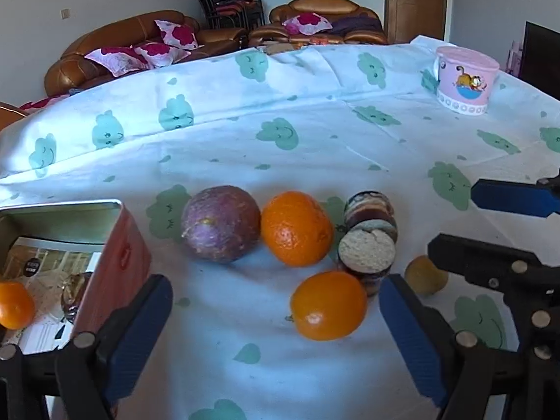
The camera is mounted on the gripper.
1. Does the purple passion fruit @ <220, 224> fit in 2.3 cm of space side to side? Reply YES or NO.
NO
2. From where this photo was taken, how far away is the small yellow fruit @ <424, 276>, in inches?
6.0
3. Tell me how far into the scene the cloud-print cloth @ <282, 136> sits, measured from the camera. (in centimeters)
32.2
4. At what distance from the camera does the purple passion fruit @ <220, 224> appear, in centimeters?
16.5
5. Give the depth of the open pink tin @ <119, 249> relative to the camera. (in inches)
6.1
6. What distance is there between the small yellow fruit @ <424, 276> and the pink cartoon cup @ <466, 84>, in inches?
13.2
